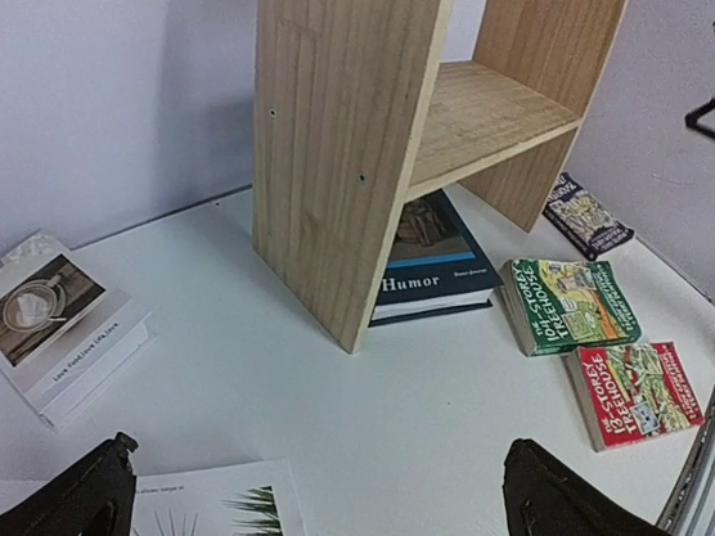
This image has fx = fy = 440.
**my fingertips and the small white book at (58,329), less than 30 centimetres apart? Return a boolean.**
false

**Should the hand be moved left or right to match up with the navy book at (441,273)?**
I'd say right.

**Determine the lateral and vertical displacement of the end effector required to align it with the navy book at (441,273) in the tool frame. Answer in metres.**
The alignment correction needed for the navy book at (441,273) in gripper coordinates is 0.142 metres to the right and 0.160 metres down.

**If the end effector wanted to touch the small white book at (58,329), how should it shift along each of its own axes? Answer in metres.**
Go 0.271 metres to the left, 0.156 metres down and 0.253 metres forward.

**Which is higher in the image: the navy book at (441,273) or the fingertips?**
In the image, the navy book at (441,273) appears higher than the fingertips.

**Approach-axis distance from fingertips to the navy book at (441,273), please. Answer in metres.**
Estimated 0.389 metres.

